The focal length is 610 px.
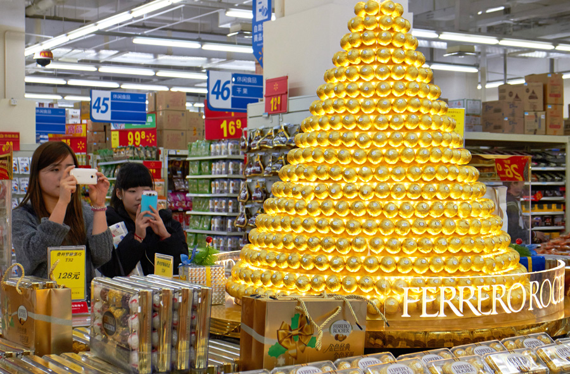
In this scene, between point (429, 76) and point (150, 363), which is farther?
point (429, 76)

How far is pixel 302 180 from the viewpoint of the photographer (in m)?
2.77

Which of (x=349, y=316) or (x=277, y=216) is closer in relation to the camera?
(x=349, y=316)

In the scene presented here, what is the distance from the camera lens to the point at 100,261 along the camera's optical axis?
8.66 ft

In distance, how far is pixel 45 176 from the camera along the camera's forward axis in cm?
262

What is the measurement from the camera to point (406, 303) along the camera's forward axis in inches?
92.4

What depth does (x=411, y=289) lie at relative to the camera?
237 centimetres

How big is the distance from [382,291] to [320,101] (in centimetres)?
98

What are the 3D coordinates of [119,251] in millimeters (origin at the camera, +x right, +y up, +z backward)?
(-855, -333, -3135)

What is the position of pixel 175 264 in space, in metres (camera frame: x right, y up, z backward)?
(-0.63, -0.44, -3.46)

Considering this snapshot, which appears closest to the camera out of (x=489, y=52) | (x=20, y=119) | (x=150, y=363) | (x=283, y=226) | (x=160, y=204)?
(x=150, y=363)

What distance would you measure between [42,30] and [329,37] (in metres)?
12.1

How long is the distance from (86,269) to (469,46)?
1168cm

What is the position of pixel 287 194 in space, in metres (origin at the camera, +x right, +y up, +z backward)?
(0.01, -0.03, -2.76)

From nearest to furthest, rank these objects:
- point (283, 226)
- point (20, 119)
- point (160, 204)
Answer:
1. point (283, 226)
2. point (160, 204)
3. point (20, 119)

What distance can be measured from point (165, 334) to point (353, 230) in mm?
1063

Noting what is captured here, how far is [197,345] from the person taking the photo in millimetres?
1716

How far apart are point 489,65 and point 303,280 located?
19090 millimetres

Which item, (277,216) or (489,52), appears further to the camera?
(489,52)

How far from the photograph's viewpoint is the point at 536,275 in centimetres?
253

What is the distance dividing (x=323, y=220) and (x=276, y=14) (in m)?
4.13

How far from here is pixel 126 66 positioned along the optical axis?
19.3 m

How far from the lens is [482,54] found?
17.2m
